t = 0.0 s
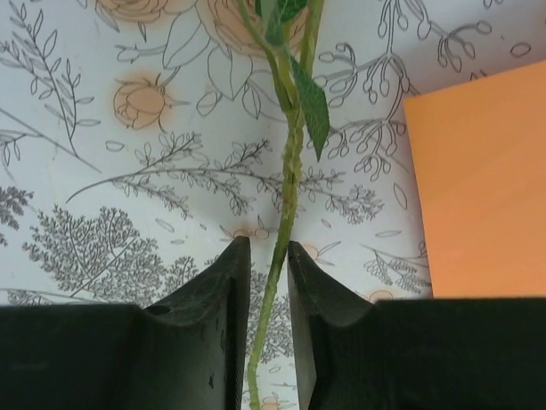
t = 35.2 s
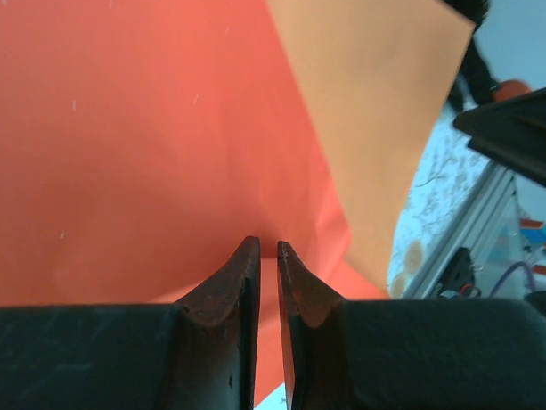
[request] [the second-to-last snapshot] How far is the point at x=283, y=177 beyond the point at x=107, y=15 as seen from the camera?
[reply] 30 millimeters behind.
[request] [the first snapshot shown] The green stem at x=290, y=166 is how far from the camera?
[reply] About 138 millimeters from the camera.
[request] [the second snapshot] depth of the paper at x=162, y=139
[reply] About 184 millimeters from the camera.
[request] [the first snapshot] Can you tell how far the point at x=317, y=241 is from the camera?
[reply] Its depth is about 157 millimeters.
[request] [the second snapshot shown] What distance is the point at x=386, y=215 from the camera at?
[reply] 342 millimeters, roughly.
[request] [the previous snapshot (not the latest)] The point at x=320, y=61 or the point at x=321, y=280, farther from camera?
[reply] The point at x=320, y=61 is further.
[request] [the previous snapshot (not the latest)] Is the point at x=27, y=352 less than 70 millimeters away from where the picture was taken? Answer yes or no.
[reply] Yes
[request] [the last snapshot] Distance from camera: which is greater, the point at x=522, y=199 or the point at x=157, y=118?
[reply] the point at x=522, y=199
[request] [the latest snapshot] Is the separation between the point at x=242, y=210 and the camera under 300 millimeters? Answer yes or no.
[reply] Yes
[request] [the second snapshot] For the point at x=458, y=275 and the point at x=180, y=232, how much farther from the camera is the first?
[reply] The point at x=458, y=275 is farther by 259 millimeters.
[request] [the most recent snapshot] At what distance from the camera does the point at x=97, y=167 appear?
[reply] I'd estimate 166 millimeters.
